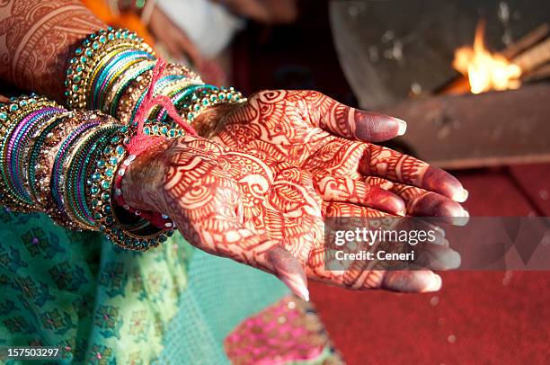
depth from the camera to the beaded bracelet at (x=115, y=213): 0.53 meters.
